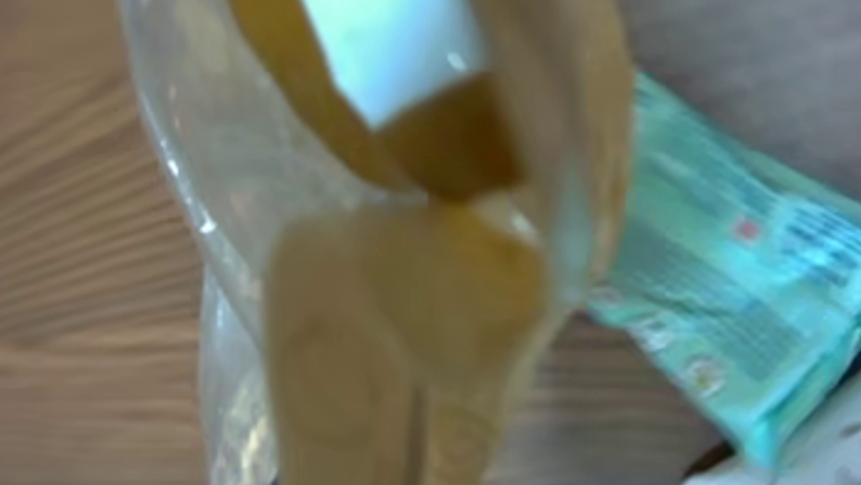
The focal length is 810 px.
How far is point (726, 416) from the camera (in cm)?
23.4
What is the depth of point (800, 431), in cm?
23.5
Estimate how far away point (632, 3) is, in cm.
27.2
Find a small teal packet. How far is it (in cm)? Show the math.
Pixel: (763, 273)
Edge pixels: (676, 382), (796, 174)
Span in pixels = sqrt((796 - 676)^2 + (382 - 174)^2) = 240 px
Physical span ≈ 7.1 cm
Depth = focal length * physical span / span in pixels = 810 * 7.1 / 240 = 24.0 cm
